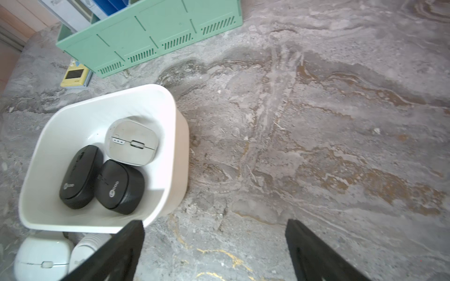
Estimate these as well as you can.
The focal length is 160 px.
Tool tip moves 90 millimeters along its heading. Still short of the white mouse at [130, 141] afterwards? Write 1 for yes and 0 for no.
1
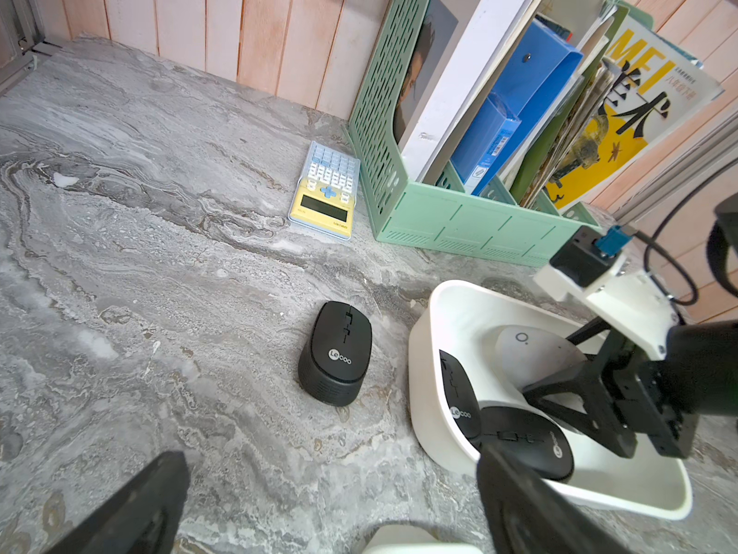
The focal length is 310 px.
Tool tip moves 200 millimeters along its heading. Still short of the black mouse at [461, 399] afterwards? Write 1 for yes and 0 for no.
0
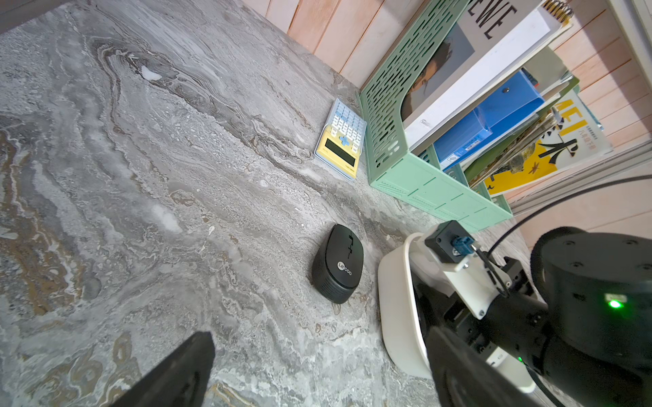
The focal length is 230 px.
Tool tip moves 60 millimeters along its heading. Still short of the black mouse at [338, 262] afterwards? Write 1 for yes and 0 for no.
1
